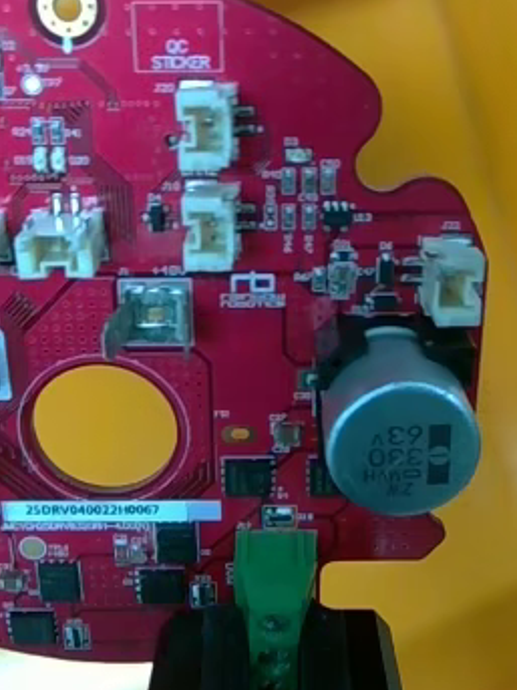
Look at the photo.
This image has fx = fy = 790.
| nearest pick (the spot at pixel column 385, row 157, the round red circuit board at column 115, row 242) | The round red circuit board at column 115, row 242. |
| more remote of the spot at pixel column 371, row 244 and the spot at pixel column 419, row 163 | The spot at pixel column 419, row 163. |
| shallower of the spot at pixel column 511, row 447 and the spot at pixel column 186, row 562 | The spot at pixel column 186, row 562. |
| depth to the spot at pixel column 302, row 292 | 9.8 cm. |
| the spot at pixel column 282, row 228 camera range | 9.5 cm. |
